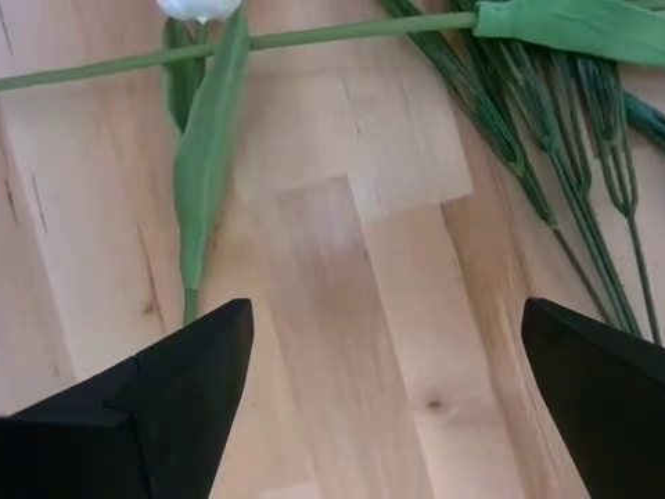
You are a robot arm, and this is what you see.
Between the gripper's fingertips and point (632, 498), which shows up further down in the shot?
point (632, 498)

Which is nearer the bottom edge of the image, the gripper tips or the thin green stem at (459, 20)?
the gripper tips

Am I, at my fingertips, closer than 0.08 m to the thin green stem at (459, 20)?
no

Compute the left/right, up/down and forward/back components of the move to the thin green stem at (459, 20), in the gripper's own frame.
right: 0.020 m / up: 0.074 m / forward: 0.069 m

